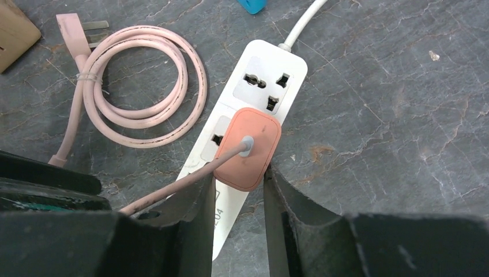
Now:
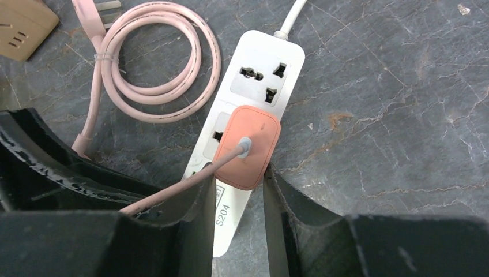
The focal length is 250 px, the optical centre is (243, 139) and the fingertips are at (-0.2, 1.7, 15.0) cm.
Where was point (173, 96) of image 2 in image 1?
[157, 120]
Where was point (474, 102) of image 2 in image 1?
[444, 141]
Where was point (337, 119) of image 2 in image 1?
[319, 151]
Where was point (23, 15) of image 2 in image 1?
[2, 28]
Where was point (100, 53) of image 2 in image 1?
[83, 73]
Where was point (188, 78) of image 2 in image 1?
[174, 103]
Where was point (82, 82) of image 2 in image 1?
[61, 100]
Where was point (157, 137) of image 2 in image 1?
[138, 161]
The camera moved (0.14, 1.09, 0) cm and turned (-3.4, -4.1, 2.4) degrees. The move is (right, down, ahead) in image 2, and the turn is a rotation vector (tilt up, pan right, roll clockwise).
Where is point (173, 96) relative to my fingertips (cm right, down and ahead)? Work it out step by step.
Same point in image 1: (157, 120)
Lens distortion: small
Without the rotation = (157, 120) rotated by (3.4, 4.1, -2.4) degrees = (175, 109)
Parallax in y = 109 − 96 = 13 px
Pixels from centre = 109 − 139 = -30 px
Depth = (focal length × move down − pixels from centre × move ahead) / parallax = (250 × 1.09 − (-30) × 0) / 13 = (272.5 − 0) / 13 = 272.5 / 13 = 21.0 cm
Right of the camera = (x − centre x) × depth / focal length = (173 − 243) × 21.0 / 250 = -5.9 cm
Down from the camera = (y − centre y) × depth / focal length = (96 − 139) × 21.0 / 250 = -3.6 cm
From the fingertips = (right, down, depth) − fingertips = (-5.9, -3.6, 21.0) − (-0.2, 1.7, 15.0) = (-5.7, -5.3, 6.0) cm
If I closed now, would that point be between the fingertips? no
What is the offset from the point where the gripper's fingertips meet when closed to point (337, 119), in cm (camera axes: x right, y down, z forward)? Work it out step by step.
Same point in image 1: (319, 151)
Lens distortion: small
Without the rotation = (319, 151) rotated by (3.4, 4.1, -2.4) degrees = (339, 133)
Parallax in y = 133 − 119 = 14 px
Pixels from centre = 133 − 139 = -6 px
Depth = (focal length × move down − pixels from centre × move ahead) / parallax = (250 × 1.09 − (-6) × 0) / 14 = (272.5 − 0) / 14 = 272.5 / 14 = 19.5 cm
Right of the camera = (x − centre x) × depth / focal length = (337 − 243) × 19.5 / 250 = 7.3 cm
Down from the camera = (y − centre y) × depth / focal length = (119 − 139) × 19.5 / 250 = -1.6 cm
From the fingertips = (right, down, depth) − fingertips = (7.3, -1.6, 19.5) − (-0.2, 1.7, 15.0) = (7.5, -3.3, 4.5) cm
If I closed now, would that point be between the fingertips? no
